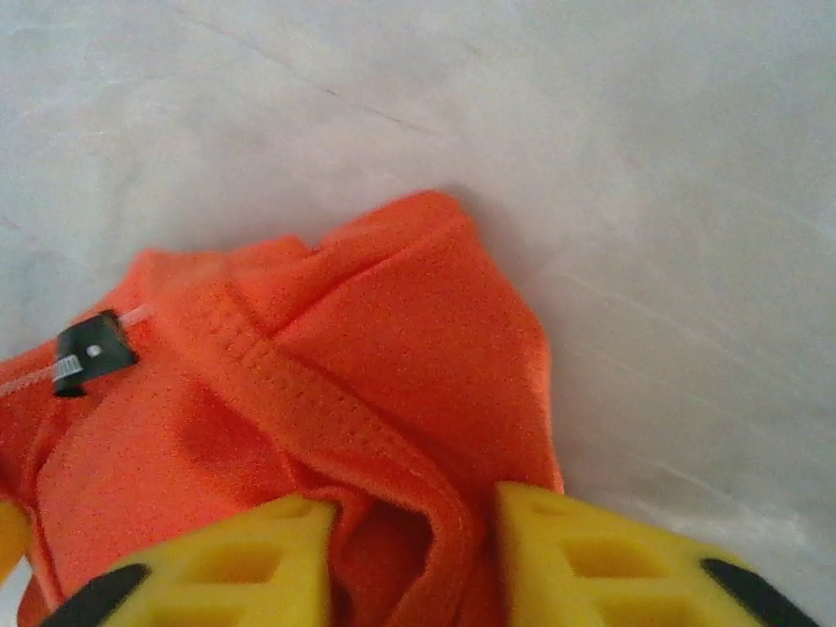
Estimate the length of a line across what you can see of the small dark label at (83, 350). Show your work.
Physical size ≈ 1.5 cm
Opposite edges: (73, 327), (96, 377)
Apparent size = sqrt((96 - 73)^2 + (377 - 327)^2) = 55 px
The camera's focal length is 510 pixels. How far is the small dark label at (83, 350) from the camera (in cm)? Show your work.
Distance = focal length * physical size / apparent size = 510 * 1.5 / 55 = 13.9 cm
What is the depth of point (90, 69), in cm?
12.4
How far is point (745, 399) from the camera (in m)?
0.081
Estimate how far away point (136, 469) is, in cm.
11.6
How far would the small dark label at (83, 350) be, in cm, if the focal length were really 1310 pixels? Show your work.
Distance = focal length * physical size / apparent size = 1310 * 1.5 / 55 = 35.7 cm
